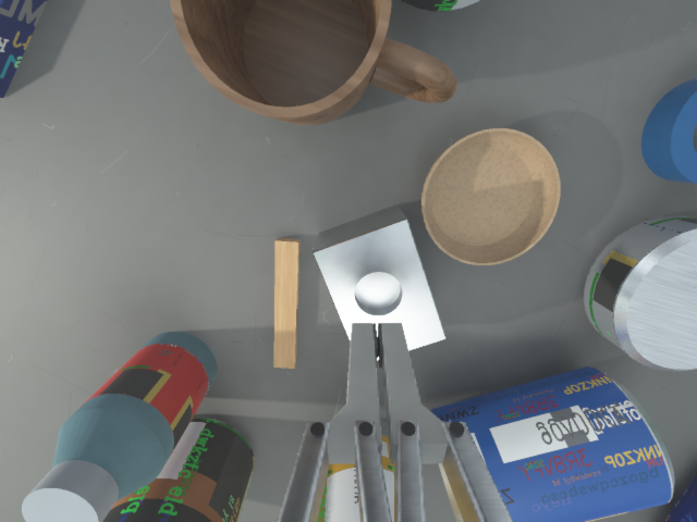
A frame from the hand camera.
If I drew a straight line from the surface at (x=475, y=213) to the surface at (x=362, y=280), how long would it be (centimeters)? 7.7 cm.
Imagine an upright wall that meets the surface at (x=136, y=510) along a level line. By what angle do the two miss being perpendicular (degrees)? 90°.
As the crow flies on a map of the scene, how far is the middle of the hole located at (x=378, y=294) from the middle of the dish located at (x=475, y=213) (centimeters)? 7.4 cm.
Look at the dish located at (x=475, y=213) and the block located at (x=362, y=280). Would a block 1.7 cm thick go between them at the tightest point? No.
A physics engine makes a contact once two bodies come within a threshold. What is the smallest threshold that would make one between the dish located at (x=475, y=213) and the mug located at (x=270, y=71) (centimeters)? 2.5 cm.
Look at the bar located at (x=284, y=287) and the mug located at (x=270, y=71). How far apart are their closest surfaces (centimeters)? 6.4 cm.
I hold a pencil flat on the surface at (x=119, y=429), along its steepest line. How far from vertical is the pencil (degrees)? 31°.
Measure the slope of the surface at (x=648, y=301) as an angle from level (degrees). 0°.
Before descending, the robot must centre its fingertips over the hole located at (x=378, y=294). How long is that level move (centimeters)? 0.7 cm.
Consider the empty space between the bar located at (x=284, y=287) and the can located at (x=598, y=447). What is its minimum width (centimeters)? 9.0 cm.
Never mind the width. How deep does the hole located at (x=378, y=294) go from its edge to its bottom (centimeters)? 0.8 cm.
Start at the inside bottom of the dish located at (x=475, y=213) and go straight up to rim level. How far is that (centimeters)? 1.3 cm.
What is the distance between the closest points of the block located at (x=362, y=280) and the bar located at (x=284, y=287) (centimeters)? 1.2 cm.
